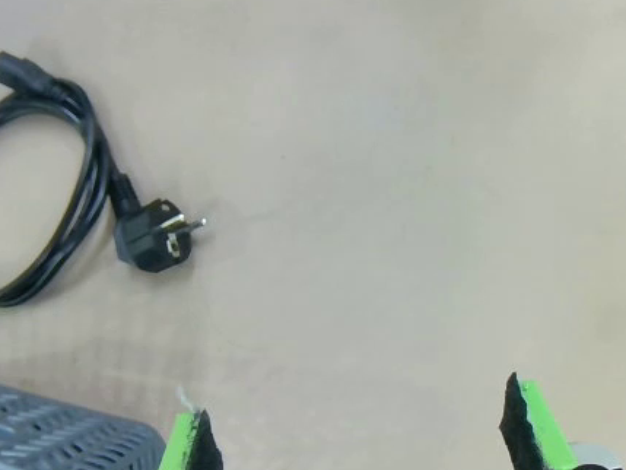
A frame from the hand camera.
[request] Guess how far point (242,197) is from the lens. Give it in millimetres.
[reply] I'd estimate 305 millimetres.
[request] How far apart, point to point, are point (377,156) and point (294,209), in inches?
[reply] I'd say 2.2 inches.
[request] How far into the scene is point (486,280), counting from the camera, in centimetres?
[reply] About 28.8 centimetres.
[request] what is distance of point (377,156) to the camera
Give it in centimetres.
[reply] That's 30.0 centimetres.
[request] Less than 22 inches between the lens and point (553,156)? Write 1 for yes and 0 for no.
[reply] 1
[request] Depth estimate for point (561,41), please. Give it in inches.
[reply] I'd estimate 11.6 inches.
